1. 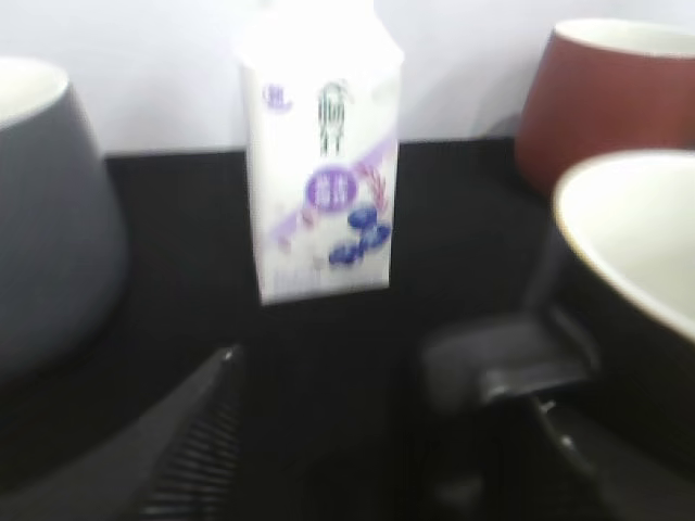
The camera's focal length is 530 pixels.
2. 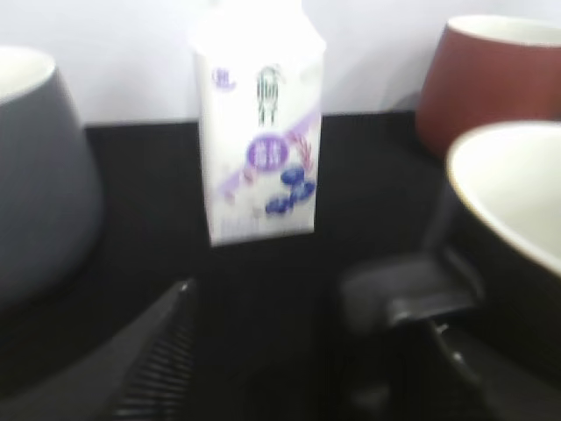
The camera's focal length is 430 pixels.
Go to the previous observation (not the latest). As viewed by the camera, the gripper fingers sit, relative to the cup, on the right.
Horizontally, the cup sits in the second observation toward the left.
